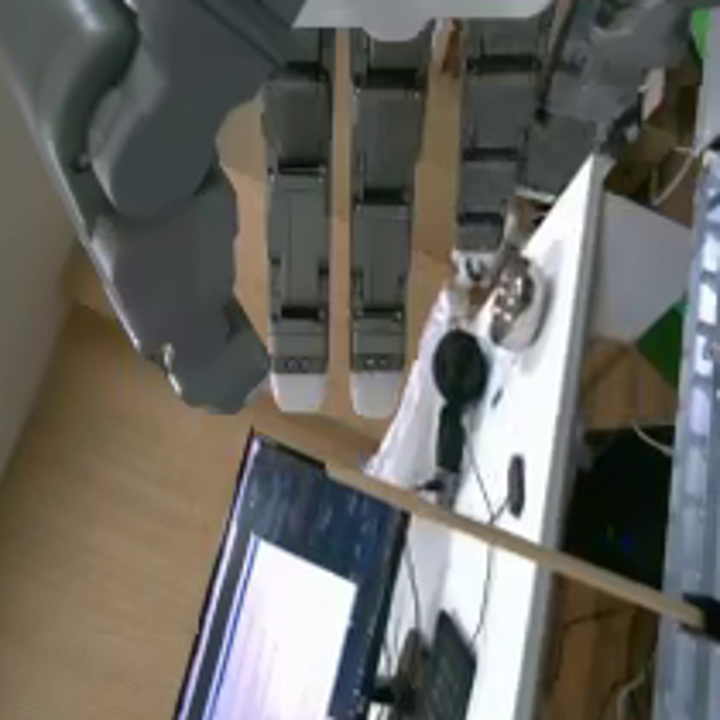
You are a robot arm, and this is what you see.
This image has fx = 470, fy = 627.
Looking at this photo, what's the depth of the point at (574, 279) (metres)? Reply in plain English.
It's 0.607 m away.
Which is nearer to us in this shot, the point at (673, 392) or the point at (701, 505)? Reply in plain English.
That's the point at (701, 505).
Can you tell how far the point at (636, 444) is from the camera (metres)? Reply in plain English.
0.825 m.
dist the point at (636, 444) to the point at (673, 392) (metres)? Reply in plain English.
Looks like 0.768 m.
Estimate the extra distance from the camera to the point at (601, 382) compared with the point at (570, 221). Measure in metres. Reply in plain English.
The point at (601, 382) sits 1.182 m further back.
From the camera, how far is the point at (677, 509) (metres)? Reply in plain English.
0.247 m, roughly.
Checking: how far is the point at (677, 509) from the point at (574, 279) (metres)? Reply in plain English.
It comes to 0.402 m.
